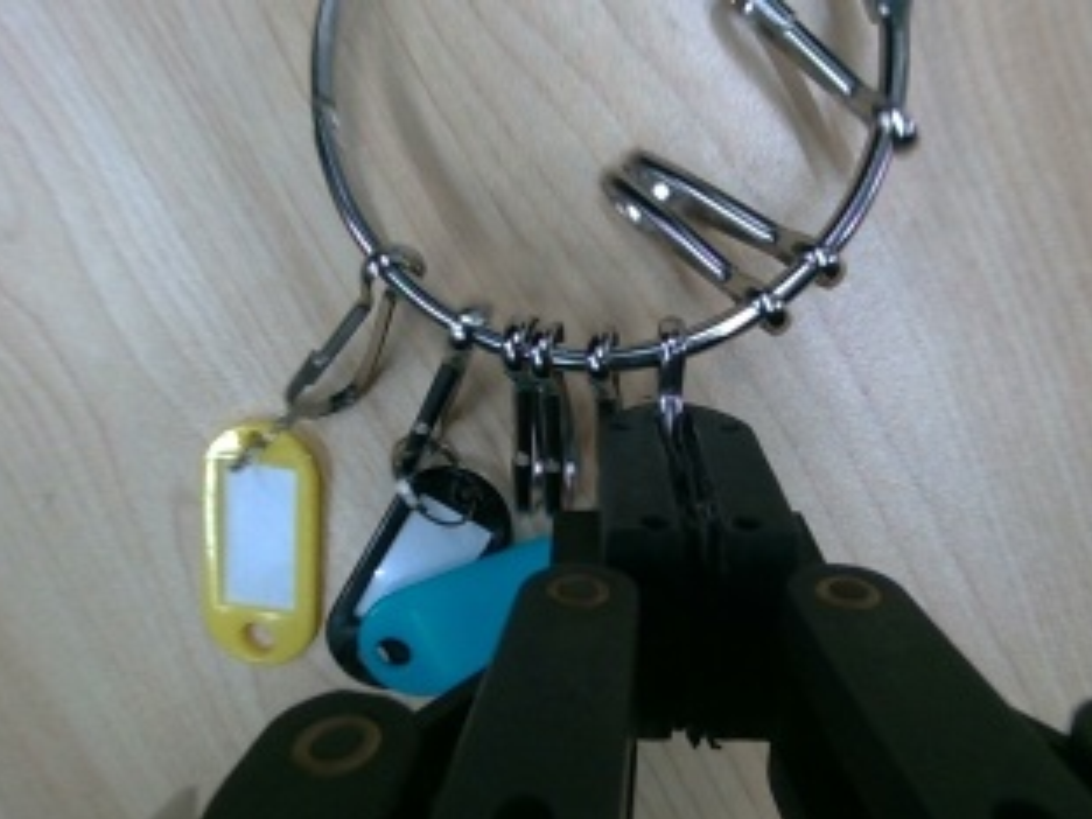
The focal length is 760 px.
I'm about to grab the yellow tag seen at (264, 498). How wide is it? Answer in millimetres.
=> 20 millimetres.
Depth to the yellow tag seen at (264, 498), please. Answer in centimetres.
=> 13.5 centimetres.
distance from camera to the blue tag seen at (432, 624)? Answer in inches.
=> 5.3 inches.
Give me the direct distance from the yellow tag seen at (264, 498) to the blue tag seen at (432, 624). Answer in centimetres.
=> 3.7 centimetres.
